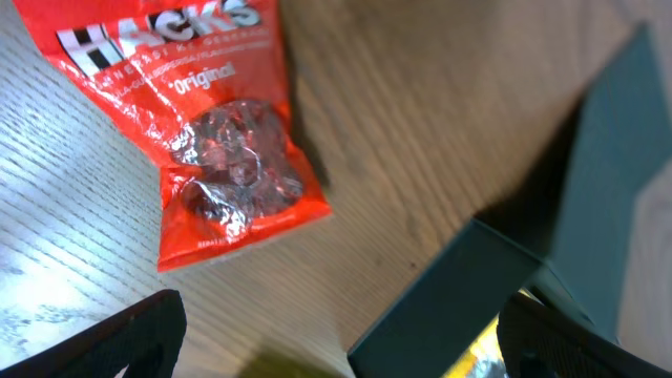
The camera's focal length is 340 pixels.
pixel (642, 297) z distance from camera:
54 cm
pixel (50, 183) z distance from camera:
19 cm
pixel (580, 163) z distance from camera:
29 cm
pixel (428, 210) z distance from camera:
30 cm
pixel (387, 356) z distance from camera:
30 cm
